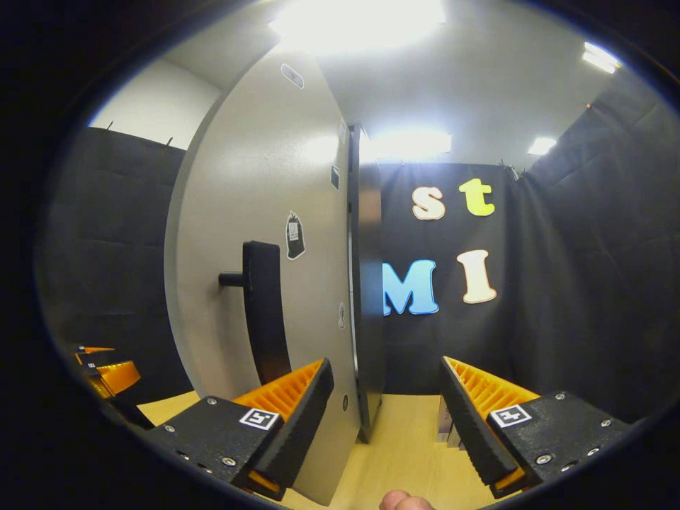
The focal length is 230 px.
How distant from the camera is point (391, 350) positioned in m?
0.852

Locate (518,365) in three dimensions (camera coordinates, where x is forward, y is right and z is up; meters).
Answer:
(0.636, 0.734, -0.549)

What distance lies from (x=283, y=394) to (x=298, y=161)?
10.61 inches

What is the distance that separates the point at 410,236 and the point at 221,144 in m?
0.998

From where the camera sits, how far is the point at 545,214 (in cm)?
70.7

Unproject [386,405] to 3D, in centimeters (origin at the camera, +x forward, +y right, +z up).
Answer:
(59.9, 12.7, -57.5)

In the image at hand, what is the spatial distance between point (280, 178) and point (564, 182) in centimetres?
107.2

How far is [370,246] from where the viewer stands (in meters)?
0.520

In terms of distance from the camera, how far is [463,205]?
1.044m

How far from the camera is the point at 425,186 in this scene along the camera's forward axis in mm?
1162

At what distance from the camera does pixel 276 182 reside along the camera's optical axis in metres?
0.220

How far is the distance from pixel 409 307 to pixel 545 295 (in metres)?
0.606

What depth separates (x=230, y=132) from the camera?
146mm

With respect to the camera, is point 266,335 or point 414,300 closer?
point 266,335

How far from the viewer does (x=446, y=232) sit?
3.285 ft

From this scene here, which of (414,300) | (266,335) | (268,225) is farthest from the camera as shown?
(414,300)

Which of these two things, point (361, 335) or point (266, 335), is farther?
point (361, 335)

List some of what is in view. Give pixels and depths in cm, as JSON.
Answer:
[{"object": "black handle", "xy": [263, 311], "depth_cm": 13.4}]
